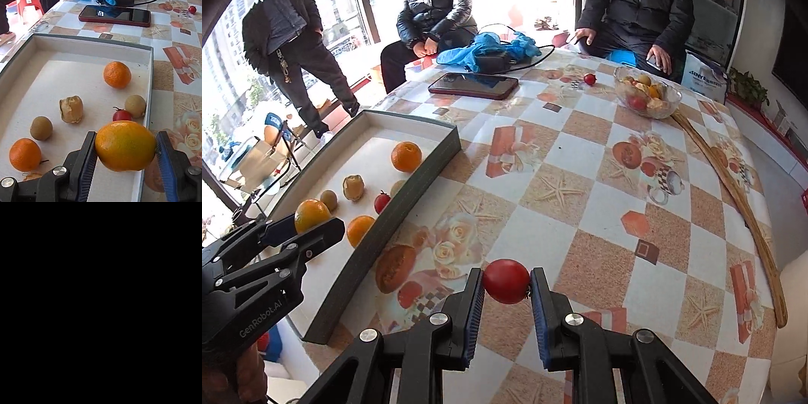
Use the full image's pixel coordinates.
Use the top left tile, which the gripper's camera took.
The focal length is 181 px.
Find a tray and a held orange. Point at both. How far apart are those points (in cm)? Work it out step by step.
Tray: at (36, 40), depth ≈ 27.7 cm
Held orange: at (125, 145), depth ≈ 9.6 cm
Offset across the image ≈ 19.4 cm
Depth offset = 27.7 − 9.6 = 18.1 cm
Straight-line distance = √(offset across the image² + depth offset²) = √(19.4² + 18.1²) = 26.5 cm
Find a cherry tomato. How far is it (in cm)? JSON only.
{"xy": [121, 115], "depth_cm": 19.9}
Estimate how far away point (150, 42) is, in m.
0.33
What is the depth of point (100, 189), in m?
0.16
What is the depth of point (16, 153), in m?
0.14
